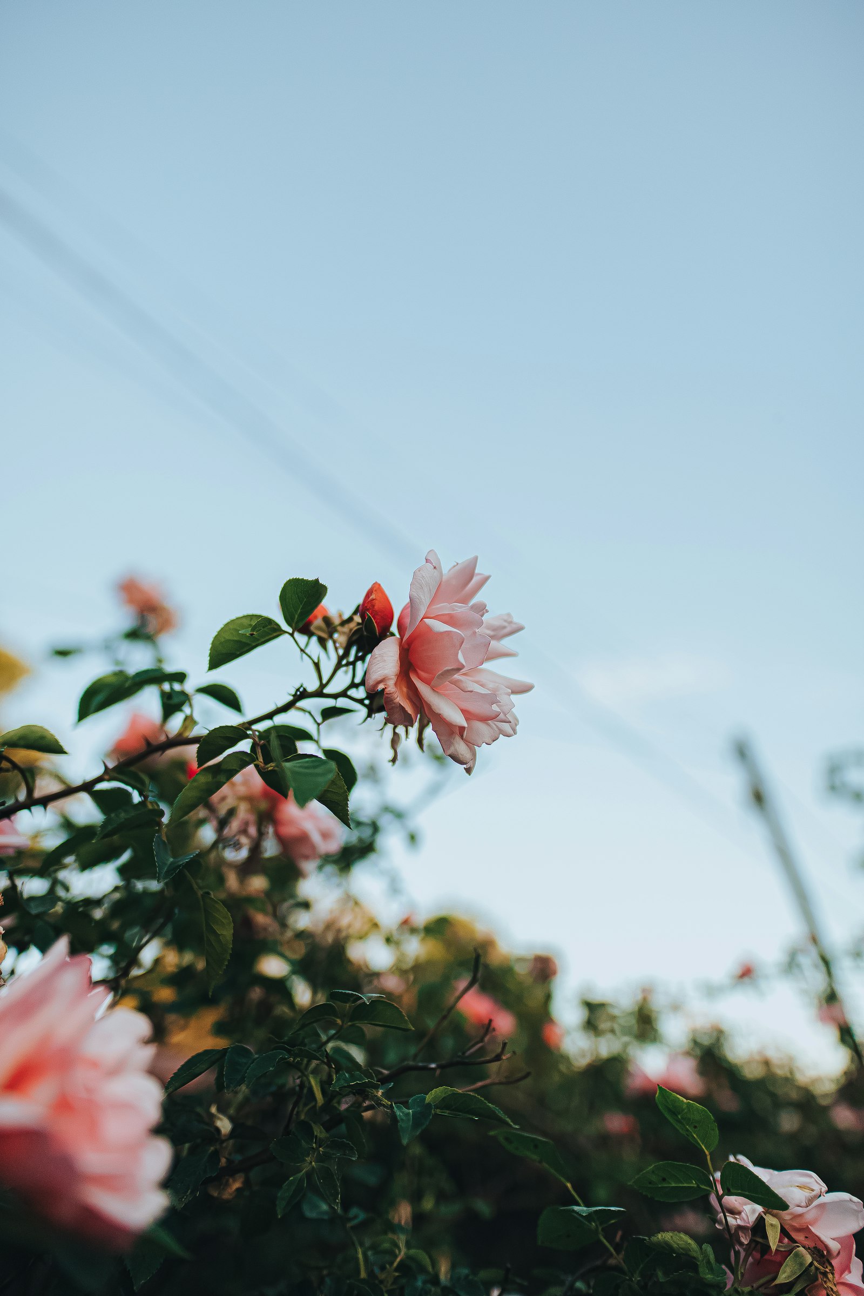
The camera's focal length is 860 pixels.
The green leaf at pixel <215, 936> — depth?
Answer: 34.0 cm.
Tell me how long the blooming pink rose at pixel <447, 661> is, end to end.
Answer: 9.0 cm.
